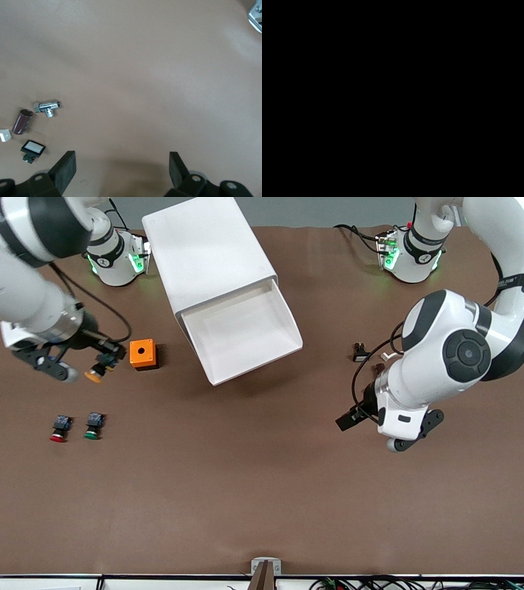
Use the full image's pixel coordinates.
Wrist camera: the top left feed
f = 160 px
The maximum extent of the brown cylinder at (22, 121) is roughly 2.6 inches.
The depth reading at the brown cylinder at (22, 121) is 15.4 inches.
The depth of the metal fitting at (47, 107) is 15.5 inches.
